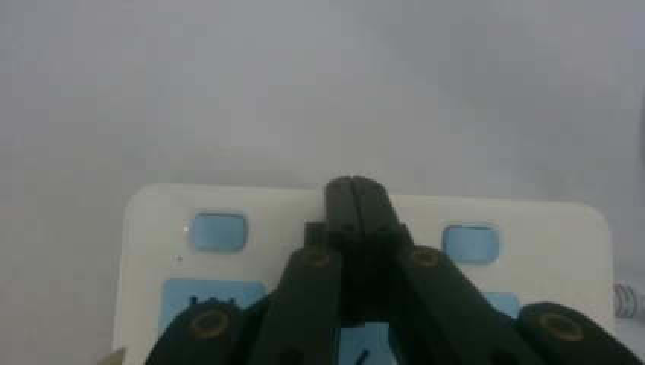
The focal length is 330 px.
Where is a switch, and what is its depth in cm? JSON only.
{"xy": [216, 231], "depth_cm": 10.8}
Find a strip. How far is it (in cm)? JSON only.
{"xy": [533, 228], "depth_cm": 11.2}
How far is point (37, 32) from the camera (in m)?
0.144
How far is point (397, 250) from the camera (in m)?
0.075
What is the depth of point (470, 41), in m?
0.148
